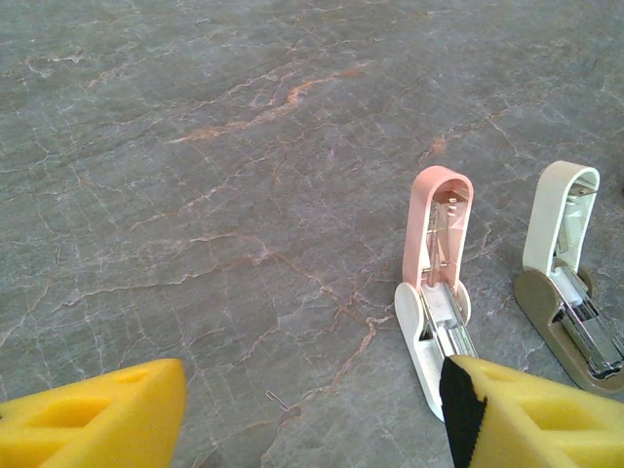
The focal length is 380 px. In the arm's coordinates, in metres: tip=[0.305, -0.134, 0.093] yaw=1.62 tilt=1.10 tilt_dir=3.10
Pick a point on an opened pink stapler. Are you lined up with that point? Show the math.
Opened pink stapler: at (436, 263)
Going straight down, the gripper lands at: (282, 434)
Error right in the image ≈ 0.065 m
Error up in the image ≈ 0.067 m
Image right, in the arm's axes = (cos(yaw), sin(yaw)) = (cos(1.62), sin(1.62)) = (-0.049, 0.999)
Image up, in the arm's axes = (-sin(yaw), cos(yaw)) = (-0.999, -0.049)
Move = error right × image right + error up × image up = 0.065 × (-0.049, 0.999) + 0.067 × (-0.999, -0.049) = (-0.070, 0.062) m
Target = tip + move = (0.305, -0.134) + (-0.070, 0.062) = (0.235, -0.072) m
Distance to move = √((-0.070)² + 0.062²) = 0.094 m
Lined up (within 0.02 m)? 0.094 ≥ 0.02, so no
